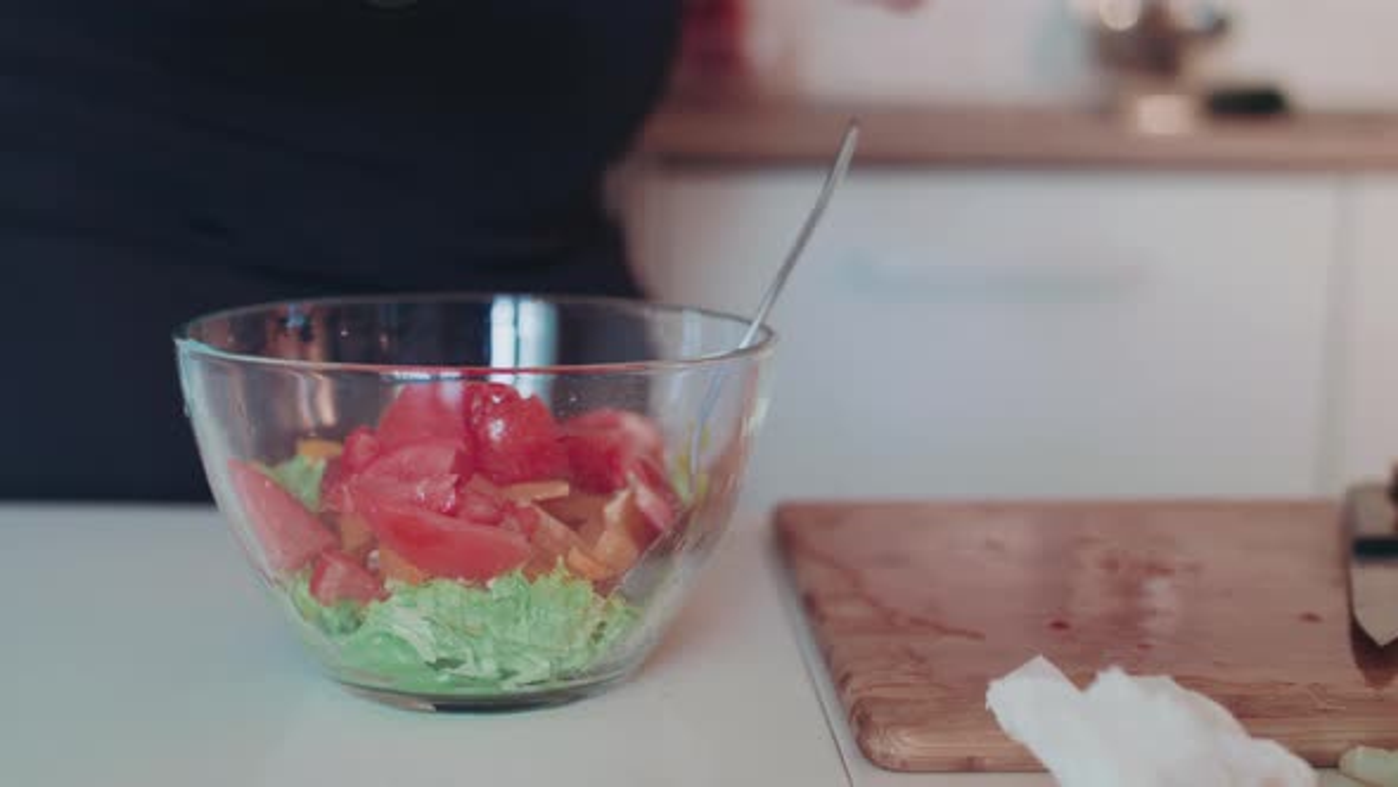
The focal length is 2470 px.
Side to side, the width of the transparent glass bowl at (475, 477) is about 21 cm.
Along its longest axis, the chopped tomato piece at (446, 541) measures 6 cm.
